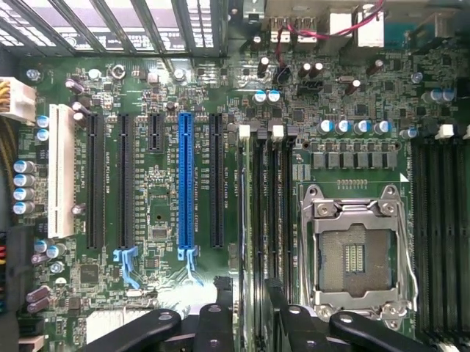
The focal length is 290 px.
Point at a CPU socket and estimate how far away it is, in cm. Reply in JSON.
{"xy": [355, 265], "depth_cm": 20.0}
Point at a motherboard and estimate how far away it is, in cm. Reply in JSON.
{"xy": [206, 197], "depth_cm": 20.0}
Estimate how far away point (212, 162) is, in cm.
19.8
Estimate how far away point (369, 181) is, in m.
0.20
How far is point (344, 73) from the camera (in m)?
0.21
